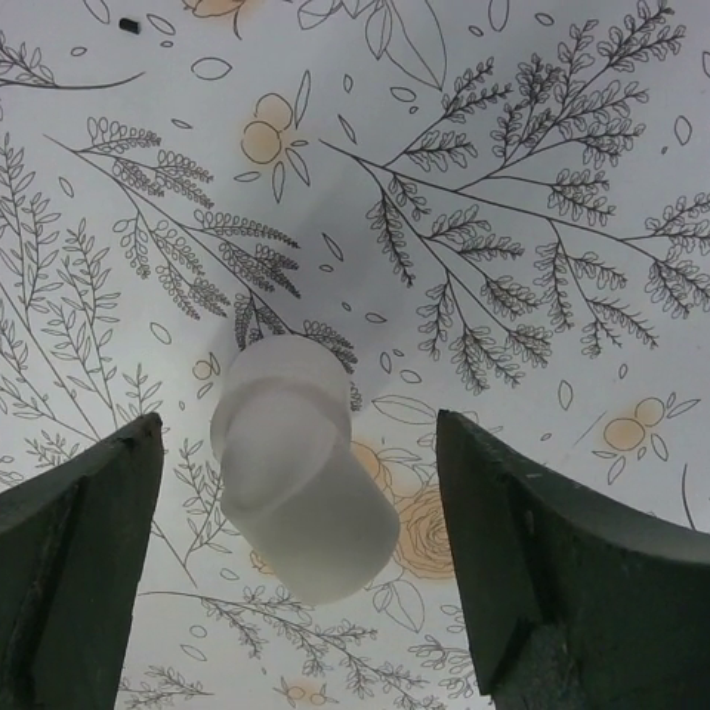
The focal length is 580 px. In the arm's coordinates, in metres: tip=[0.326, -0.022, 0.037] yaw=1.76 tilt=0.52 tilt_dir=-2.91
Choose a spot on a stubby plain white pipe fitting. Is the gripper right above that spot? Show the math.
Stubby plain white pipe fitting: pixel (301, 471)
Where the gripper would land: (298, 433)
Error right in the picture ≈ 0.001 m
Error up in the picture ≈ 0.003 m
Picture right, in the arm's axes = (cos(yaw), sin(yaw)) = (cos(1.76), sin(1.76)) = (-0.188, 0.982)
Picture up, in the arm's axes = (-sin(yaw), cos(yaw)) = (-0.982, -0.188)
Move = error right × picture right + error up × picture up = 0.001 × (-0.188, 0.982) + 0.003 × (-0.982, -0.188) = (-0.003, 0.000) m
Goal = tip + move = (0.326, -0.022) + (-0.003, 0.000) = (0.323, -0.022) m
Distance to move = √((-0.003)² + 0.000²) = 0.003 m
Lined up (within 0.02 m)? 0.003 < 0.02, so yes
